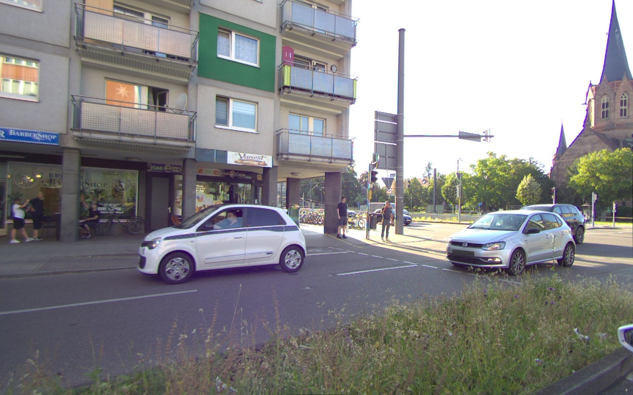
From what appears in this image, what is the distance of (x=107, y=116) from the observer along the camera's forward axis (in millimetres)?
10754

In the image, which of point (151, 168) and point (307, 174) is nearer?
point (151, 168)

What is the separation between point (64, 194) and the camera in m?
10.9

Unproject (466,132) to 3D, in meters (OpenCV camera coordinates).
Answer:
(9.94, -4.39, 21.84)

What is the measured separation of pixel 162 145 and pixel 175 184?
3584 millimetres

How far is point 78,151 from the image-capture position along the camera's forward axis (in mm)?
12345

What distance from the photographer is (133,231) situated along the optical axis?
46.2 ft

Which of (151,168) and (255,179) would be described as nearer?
(151,168)

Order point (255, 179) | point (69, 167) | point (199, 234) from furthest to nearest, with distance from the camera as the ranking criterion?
1. point (255, 179)
2. point (69, 167)
3. point (199, 234)

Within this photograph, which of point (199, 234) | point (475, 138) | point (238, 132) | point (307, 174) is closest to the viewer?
point (199, 234)

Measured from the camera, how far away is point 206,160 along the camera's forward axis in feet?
47.2

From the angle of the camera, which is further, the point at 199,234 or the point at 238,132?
the point at 238,132

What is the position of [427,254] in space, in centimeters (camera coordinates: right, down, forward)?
(338, 166, 1014)

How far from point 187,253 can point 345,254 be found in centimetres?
504

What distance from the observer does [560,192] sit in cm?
7911

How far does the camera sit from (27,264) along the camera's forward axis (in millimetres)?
7356

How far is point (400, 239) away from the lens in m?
15.0

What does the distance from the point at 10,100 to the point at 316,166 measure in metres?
11.2

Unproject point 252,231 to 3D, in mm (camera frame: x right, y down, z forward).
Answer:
(-1448, 661, 7057)

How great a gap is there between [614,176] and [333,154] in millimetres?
82972

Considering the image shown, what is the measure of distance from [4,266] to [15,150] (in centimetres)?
748

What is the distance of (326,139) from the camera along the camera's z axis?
15080mm

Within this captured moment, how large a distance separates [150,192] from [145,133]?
14.0ft
